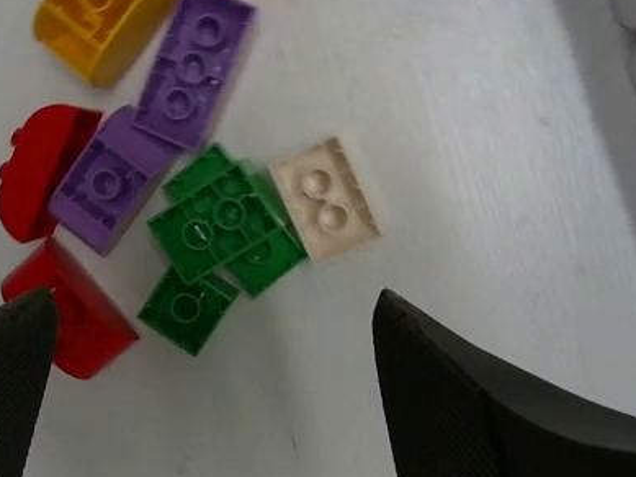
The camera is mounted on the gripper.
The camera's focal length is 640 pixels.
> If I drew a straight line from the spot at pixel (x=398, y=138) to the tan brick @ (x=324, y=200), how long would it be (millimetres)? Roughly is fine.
Around 45 mm, point to point.
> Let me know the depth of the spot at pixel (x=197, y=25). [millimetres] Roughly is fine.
About 255 mm.
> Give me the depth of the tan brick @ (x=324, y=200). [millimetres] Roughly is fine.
267 mm from the camera.
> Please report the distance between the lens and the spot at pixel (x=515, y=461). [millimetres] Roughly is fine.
I'd say 77 mm.
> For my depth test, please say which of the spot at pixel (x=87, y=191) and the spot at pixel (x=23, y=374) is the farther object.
It would be the spot at pixel (x=87, y=191).
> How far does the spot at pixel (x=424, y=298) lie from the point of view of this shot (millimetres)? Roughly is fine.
The camera is 292 mm from the spot at pixel (x=424, y=298).
